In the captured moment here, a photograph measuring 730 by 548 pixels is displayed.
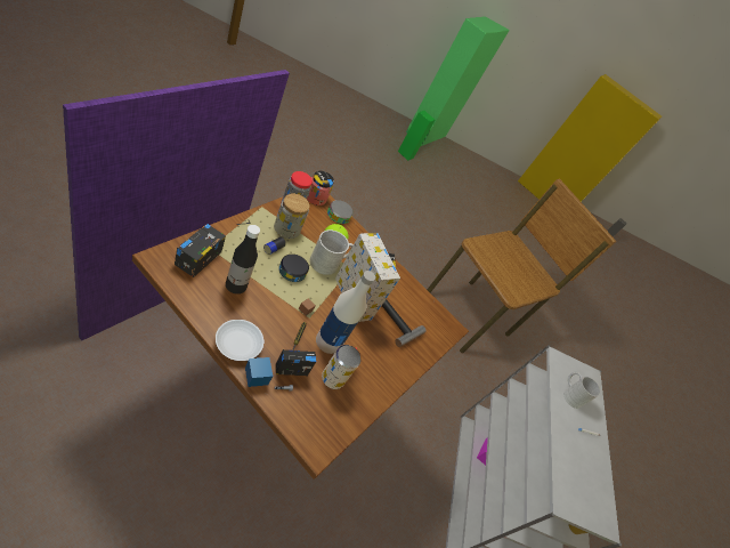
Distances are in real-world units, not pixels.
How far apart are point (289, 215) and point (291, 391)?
20.80 inches

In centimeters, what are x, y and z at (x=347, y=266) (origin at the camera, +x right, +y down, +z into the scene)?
(-5.2, -2.2, 145.7)

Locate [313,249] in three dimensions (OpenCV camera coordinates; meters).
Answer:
(-0.164, -0.078, 1.570)

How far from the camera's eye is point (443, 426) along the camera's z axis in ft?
7.672

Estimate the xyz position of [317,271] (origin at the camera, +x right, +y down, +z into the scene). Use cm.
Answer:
(-14.5, -0.9, 151.6)

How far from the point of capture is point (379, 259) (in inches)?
53.02

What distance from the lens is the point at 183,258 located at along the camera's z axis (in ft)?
4.286

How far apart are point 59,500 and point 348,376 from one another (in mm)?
1125

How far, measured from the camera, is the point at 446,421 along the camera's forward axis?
2361 millimetres

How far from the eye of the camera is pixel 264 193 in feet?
9.387

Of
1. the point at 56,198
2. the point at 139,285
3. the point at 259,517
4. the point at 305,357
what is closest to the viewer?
the point at 305,357

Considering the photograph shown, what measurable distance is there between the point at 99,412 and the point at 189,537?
0.555 m

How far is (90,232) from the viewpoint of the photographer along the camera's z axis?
1550mm

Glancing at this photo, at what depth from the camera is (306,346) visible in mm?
1338

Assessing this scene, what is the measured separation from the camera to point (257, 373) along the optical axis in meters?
1.182

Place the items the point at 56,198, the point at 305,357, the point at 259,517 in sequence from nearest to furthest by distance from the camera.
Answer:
the point at 305,357
the point at 259,517
the point at 56,198

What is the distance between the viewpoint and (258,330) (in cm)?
128.7

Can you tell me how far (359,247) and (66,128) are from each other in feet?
2.618

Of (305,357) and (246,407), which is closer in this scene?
(305,357)

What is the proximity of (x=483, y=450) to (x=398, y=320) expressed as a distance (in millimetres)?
966

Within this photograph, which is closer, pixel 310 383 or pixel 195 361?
pixel 310 383

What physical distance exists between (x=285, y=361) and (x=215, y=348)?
0.184 m

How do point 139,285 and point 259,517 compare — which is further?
point 139,285
